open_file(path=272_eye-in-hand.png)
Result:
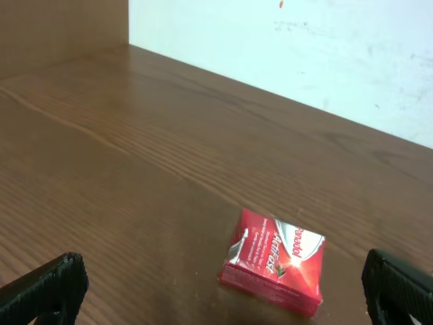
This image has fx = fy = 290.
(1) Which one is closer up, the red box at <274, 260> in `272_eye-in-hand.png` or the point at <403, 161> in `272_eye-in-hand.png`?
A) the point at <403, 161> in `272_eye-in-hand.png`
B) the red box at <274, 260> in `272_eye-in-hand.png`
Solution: B
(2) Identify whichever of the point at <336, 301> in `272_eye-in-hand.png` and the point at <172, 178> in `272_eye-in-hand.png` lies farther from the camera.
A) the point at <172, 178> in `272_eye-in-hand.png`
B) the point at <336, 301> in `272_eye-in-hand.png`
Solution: A
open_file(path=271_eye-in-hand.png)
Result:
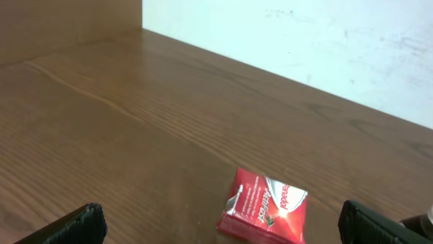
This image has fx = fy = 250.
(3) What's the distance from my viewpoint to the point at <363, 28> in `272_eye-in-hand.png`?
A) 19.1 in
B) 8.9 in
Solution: A
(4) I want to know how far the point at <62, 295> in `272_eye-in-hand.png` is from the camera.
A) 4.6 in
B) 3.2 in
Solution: B
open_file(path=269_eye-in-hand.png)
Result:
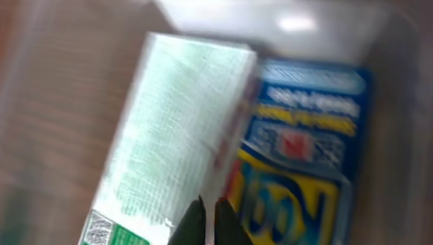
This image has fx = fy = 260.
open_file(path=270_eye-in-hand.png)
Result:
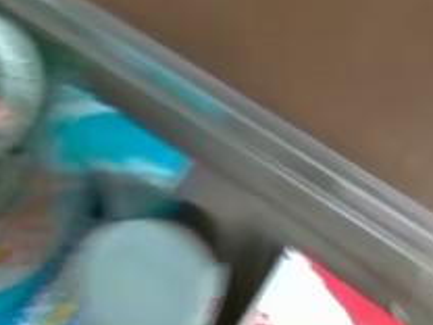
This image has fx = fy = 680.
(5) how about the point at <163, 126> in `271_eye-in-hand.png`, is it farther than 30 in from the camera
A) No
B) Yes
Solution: A
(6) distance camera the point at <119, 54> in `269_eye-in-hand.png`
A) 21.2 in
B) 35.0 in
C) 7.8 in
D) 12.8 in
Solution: C
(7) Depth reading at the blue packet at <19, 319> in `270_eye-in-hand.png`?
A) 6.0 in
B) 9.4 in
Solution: B
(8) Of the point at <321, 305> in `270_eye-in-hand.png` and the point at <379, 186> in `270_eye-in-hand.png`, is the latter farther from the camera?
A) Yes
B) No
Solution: A
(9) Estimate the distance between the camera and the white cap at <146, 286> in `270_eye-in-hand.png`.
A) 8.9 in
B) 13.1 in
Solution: A
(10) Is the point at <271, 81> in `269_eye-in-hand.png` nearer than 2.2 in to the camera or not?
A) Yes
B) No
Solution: B
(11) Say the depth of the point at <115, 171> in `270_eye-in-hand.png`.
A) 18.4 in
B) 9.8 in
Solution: B
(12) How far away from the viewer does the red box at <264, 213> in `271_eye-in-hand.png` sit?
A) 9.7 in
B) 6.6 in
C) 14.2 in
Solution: A
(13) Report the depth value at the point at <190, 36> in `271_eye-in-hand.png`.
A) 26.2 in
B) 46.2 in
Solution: A
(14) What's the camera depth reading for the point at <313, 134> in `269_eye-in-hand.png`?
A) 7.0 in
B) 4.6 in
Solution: B
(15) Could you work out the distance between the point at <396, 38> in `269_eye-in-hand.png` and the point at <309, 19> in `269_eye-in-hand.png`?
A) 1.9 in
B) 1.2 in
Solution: A
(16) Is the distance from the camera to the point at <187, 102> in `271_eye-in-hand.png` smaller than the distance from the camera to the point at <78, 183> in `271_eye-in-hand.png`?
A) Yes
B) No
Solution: B
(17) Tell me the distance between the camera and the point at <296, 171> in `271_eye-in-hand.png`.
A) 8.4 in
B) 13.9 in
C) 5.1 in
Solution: B
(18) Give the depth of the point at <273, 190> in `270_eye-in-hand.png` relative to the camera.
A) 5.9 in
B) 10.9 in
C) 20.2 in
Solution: B
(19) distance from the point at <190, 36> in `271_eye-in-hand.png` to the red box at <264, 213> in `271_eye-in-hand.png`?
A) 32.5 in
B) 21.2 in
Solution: B
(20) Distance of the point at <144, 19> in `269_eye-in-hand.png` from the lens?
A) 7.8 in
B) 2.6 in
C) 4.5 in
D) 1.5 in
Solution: A
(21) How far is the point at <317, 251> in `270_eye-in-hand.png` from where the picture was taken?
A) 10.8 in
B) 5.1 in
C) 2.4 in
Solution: A
